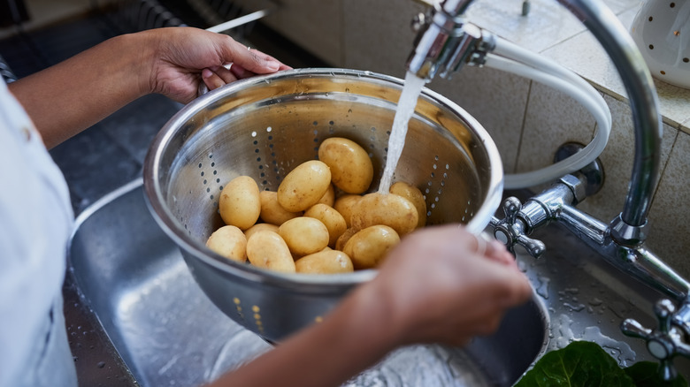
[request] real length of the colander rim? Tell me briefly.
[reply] That's around 25.3 cm.
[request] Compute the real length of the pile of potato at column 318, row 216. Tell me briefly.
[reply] 18.6 cm end to end.
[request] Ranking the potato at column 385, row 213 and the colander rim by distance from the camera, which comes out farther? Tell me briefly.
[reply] Farther: the potato
